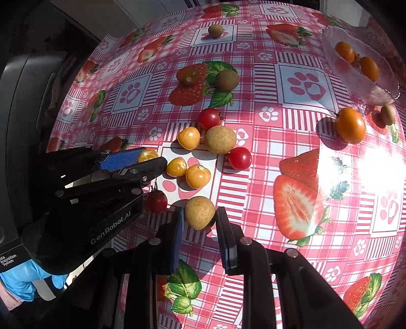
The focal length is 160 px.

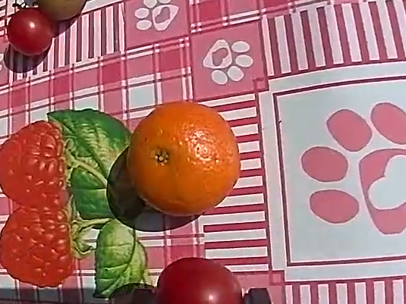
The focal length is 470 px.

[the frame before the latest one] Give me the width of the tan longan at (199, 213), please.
2.2 cm
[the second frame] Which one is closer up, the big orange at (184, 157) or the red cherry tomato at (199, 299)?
the red cherry tomato
